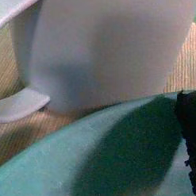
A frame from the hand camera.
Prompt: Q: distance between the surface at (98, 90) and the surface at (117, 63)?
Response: roughly 0.6 inches

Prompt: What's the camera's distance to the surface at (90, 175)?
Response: The depth is 4.0 inches.

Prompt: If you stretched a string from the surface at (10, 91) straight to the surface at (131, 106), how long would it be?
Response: I'd say 2.6 inches.

